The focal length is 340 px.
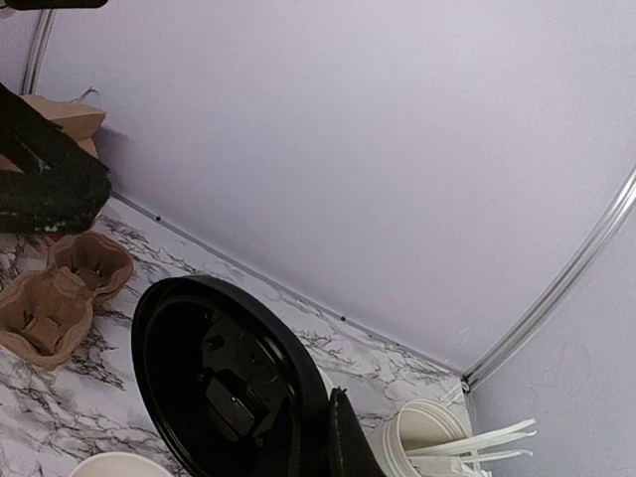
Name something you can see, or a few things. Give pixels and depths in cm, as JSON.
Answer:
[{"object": "round black lid", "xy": [224, 382], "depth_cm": 11.7}]

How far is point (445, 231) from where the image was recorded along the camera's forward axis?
1.866ft

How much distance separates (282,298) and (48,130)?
558 millimetres

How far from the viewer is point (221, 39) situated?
49.0 cm

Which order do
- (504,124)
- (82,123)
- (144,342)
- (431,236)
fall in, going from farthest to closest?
(431,236)
(504,124)
(82,123)
(144,342)

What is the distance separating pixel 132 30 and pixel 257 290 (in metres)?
0.535

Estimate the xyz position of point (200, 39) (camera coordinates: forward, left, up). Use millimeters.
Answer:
(493, 184, 331)

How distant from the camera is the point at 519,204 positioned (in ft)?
1.735

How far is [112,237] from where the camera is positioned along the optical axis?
19.68 inches

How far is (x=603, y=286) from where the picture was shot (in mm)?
464

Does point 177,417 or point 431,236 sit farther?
point 431,236

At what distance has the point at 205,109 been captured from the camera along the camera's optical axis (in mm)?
541

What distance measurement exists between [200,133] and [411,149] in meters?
0.359

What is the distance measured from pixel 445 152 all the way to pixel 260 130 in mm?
306

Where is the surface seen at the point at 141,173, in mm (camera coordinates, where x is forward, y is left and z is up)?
(603, 326, 120)

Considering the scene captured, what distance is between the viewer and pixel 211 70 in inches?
20.21

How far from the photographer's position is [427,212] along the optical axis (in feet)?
1.840

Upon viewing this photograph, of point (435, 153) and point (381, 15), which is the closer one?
point (381, 15)
